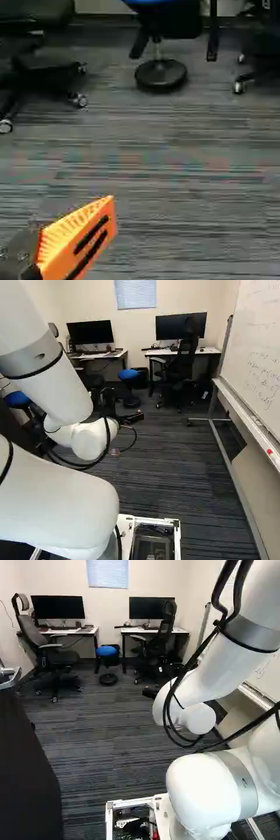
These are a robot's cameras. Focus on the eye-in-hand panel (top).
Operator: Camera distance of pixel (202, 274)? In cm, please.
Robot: Close to 99.6 centimeters.
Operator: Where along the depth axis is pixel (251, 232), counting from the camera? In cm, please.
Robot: 106.4 centimeters from the camera.
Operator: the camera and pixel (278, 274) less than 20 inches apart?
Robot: no
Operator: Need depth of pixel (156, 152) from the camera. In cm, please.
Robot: That's 148.5 centimeters.
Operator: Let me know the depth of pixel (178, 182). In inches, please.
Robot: Pixel (178, 182) sits about 51.8 inches away.
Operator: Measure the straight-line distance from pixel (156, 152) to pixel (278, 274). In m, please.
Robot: 0.775 meters
